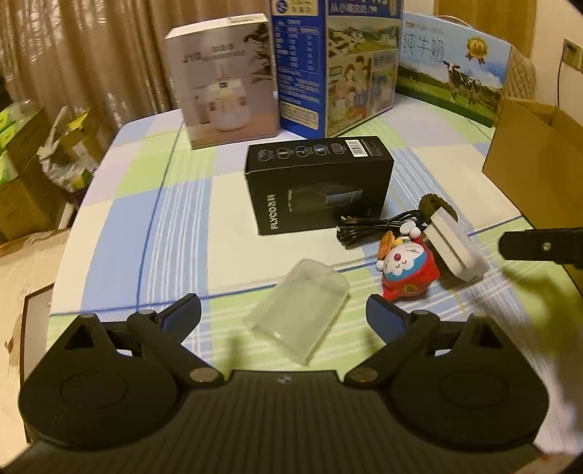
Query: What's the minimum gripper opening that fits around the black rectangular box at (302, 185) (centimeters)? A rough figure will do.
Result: 9 cm.
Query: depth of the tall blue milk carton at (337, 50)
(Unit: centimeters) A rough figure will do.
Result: 28 cm.
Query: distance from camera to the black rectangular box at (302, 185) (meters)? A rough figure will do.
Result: 0.23 m.
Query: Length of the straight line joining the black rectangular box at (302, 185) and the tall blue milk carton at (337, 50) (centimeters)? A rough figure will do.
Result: 20 cm.
